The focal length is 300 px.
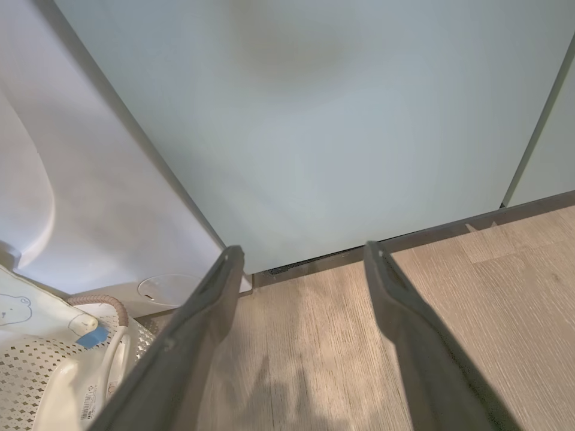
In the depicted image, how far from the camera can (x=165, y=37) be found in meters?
0.217

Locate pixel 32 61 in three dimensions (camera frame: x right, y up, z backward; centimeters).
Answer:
(-19.0, 11.5, -21.7)

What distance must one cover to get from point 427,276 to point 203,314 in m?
0.507

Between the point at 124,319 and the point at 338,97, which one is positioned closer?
the point at 338,97

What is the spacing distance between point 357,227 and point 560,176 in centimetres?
31.4

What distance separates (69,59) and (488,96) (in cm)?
38.0

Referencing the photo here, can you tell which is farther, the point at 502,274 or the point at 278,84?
the point at 502,274

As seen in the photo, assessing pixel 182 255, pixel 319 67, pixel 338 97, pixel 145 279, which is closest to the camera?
pixel 319 67

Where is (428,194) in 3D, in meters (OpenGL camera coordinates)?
(0.197, 0.028, -0.395)

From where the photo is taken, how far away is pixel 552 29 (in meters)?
0.241

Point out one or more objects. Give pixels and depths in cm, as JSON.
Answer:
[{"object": "basket", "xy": [12, 383], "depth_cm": 48.8}]

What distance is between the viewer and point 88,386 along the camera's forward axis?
0.507m

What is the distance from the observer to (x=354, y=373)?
43.3 centimetres

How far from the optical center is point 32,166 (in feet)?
0.990

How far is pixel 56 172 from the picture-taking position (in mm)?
292

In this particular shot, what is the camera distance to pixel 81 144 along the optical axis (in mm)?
274

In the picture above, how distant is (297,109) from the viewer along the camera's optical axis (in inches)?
10.81

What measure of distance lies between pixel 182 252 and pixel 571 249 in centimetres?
63.8
